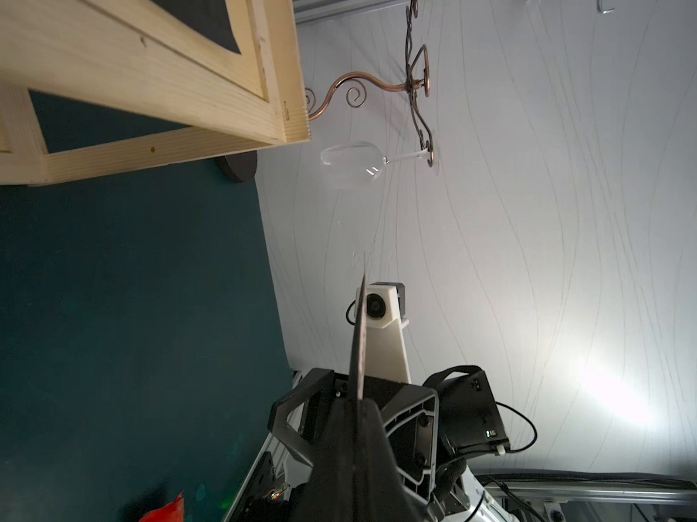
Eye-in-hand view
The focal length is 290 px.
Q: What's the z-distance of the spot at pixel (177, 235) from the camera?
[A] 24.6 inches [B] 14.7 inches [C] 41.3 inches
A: [B]
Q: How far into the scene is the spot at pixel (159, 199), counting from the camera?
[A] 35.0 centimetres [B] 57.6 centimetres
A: [A]
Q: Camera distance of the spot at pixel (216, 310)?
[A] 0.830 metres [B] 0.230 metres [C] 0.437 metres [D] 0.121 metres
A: [C]
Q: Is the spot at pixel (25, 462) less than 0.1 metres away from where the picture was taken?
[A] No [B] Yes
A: [A]
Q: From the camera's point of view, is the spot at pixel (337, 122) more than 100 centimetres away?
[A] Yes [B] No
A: [B]
